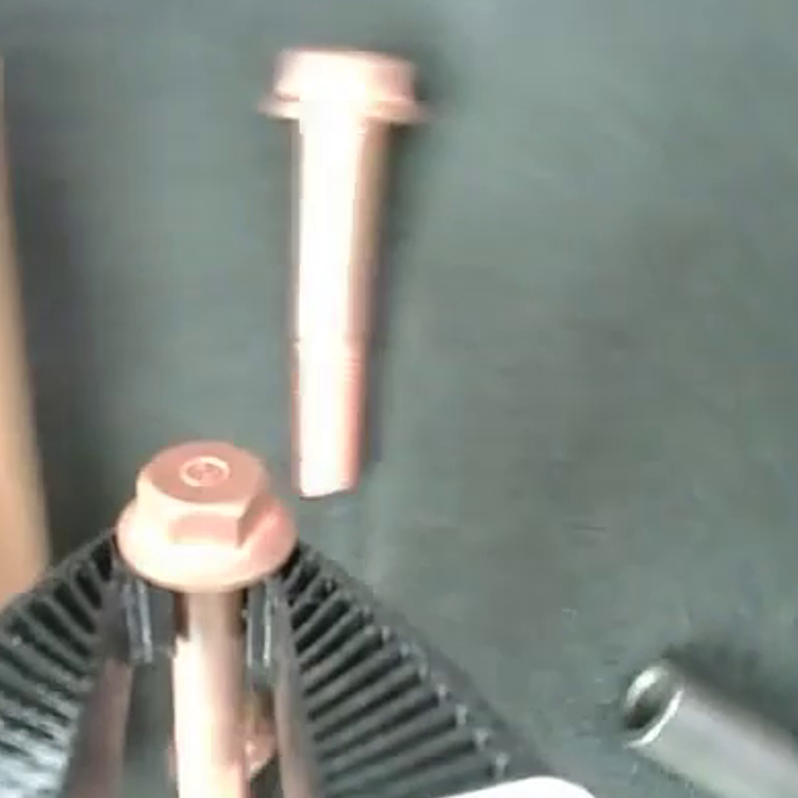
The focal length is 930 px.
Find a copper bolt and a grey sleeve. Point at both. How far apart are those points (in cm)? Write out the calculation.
Copper bolt: at (200, 509), depth ≈ 11.2 cm
Grey sleeve: at (729, 751), depth ≈ 16.9 cm
Difference in the image plane ≈ 10.3 cm
Depth difference = 16.9 − 11.2 = 5.7 cm
Total distance = √(difference in the image plane² + depth difference²) = √(10.3² + 5.7²) = 11.8 cm
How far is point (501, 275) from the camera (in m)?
0.155
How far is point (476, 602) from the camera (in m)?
0.173
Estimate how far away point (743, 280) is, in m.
0.148
